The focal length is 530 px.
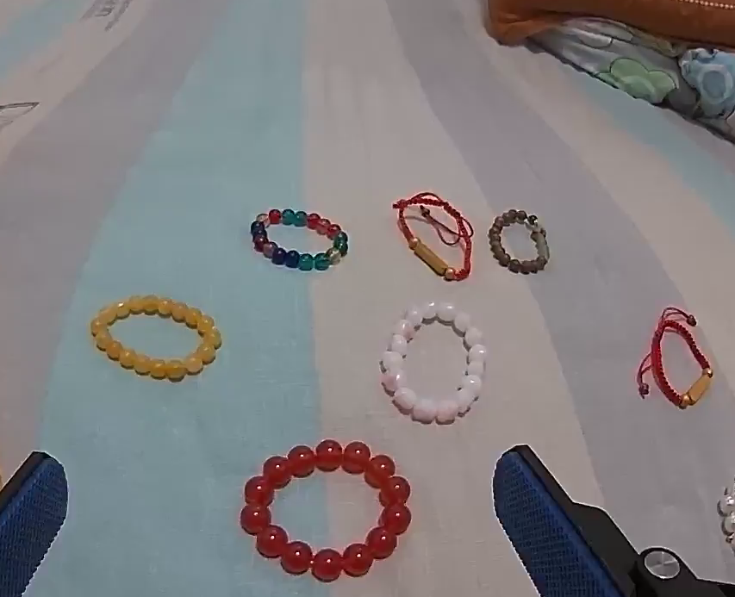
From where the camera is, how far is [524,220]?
0.409 m

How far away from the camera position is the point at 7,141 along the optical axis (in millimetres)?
441

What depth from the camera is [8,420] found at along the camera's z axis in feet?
0.742

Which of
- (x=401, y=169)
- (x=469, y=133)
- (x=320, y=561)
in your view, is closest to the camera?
(x=320, y=561)

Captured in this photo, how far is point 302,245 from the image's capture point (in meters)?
0.356

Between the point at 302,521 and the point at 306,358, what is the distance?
94 millimetres

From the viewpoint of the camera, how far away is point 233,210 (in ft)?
1.240

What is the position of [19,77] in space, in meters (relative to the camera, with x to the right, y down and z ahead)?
(-0.477, -0.324, 0.584)

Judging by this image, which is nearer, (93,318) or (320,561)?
(320,561)

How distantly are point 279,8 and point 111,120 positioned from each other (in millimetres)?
488

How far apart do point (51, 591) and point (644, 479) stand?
0.307 metres

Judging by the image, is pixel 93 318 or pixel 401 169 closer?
pixel 93 318

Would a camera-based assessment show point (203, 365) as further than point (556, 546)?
Yes

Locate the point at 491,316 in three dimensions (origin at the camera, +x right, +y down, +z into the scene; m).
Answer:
(0.079, 0.011, 0.330)

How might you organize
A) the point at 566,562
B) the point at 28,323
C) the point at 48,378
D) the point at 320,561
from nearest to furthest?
the point at 566,562 → the point at 320,561 → the point at 48,378 → the point at 28,323

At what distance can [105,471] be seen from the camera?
0.722 ft

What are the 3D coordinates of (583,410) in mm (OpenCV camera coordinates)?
(128, 63, 288)

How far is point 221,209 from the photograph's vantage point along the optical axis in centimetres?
37.6

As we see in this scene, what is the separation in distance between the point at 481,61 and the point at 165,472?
29.27 inches

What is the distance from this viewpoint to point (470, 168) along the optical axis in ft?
1.556

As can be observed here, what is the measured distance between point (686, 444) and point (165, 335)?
0.323m

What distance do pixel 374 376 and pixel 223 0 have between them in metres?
0.856

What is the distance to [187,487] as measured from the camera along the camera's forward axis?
22.5 centimetres
